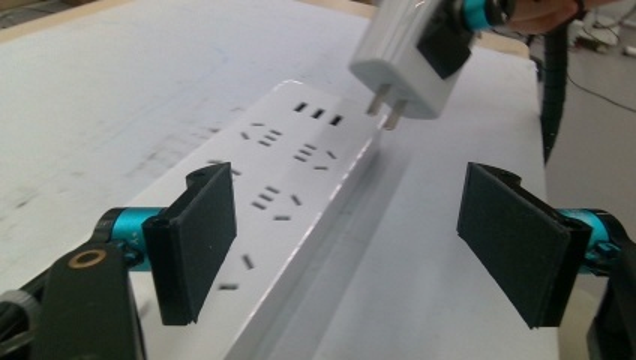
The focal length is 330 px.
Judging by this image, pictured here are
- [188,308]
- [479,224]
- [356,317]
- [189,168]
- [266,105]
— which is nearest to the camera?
[188,308]

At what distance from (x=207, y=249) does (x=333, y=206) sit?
104 mm

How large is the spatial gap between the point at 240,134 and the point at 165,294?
0.473ft

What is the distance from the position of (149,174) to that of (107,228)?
0.496 ft

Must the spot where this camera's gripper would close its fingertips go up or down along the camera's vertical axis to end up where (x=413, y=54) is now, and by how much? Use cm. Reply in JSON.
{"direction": "up", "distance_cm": 6.1}

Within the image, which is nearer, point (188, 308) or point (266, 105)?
point (188, 308)

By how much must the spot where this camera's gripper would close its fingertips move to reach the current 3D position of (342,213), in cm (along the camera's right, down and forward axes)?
(0.6, 1.4, 9.1)

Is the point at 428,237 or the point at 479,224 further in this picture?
the point at 428,237

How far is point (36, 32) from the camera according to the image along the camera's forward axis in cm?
34.4

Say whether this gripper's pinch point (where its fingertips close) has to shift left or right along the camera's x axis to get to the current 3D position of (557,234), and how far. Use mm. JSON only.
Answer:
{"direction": "right", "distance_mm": 40}

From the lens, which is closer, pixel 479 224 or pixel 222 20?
pixel 479 224

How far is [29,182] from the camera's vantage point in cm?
20.1

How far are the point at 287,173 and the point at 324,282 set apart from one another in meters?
0.063

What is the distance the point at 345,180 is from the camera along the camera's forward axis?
185mm

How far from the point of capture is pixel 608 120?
1.686 metres

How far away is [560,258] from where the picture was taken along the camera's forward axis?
0.219 ft

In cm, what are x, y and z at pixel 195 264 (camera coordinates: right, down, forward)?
(-2.9, 2.0, 7.8)

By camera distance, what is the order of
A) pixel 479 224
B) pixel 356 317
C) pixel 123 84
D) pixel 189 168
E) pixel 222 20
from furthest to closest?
1. pixel 222 20
2. pixel 123 84
3. pixel 189 168
4. pixel 356 317
5. pixel 479 224

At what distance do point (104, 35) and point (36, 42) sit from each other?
0.060 meters

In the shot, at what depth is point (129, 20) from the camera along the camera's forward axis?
0.385 meters

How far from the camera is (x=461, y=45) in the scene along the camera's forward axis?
13.8 cm

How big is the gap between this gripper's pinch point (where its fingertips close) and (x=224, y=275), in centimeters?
6.4

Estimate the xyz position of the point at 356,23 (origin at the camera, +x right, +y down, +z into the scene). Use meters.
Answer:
(0.051, -0.211, 0.436)

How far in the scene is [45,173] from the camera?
0.208 metres

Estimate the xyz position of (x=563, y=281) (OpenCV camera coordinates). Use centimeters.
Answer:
(5.2, 2.1, 6.8)

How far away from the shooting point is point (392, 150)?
0.829ft

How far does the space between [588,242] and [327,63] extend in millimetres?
316
